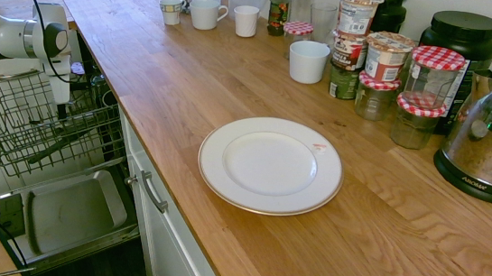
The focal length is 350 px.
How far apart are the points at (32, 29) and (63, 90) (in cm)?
17.8
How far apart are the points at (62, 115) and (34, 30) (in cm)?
30.3
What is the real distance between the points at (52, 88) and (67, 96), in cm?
4.1
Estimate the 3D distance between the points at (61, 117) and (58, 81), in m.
0.168
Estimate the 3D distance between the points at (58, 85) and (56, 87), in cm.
0.7
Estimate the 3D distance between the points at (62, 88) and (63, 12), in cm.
20.5
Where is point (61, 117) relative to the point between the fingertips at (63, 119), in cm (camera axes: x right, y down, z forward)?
0.1, -0.6, -1.6
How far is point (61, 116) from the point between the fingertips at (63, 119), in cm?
2.0
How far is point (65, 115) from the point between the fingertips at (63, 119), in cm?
2.4
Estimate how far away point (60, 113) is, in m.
1.034
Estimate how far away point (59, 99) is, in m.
0.929
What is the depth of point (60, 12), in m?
0.909
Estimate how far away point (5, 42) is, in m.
0.820
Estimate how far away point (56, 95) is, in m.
0.923
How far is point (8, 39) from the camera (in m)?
0.818
